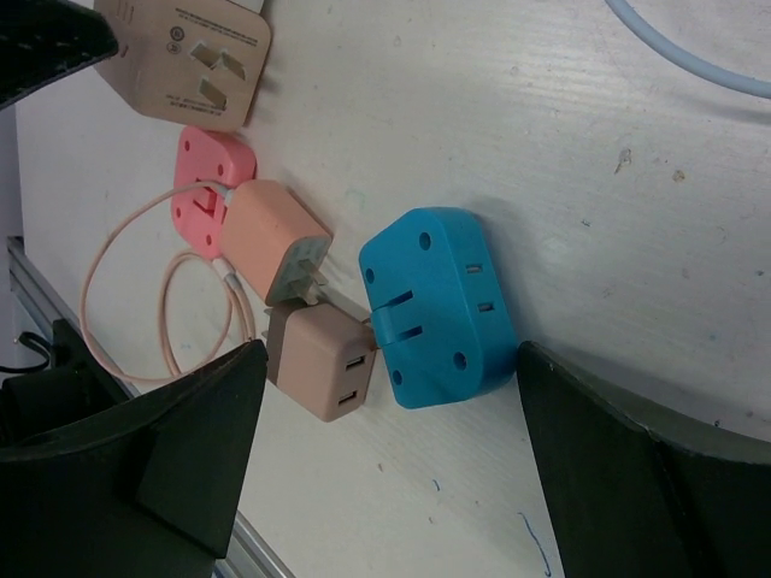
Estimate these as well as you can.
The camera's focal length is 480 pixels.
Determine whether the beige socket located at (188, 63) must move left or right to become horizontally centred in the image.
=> right
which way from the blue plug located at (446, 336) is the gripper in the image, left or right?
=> left
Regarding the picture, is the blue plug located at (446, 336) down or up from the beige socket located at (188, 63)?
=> down
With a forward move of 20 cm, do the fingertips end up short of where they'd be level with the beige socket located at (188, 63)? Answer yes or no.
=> No
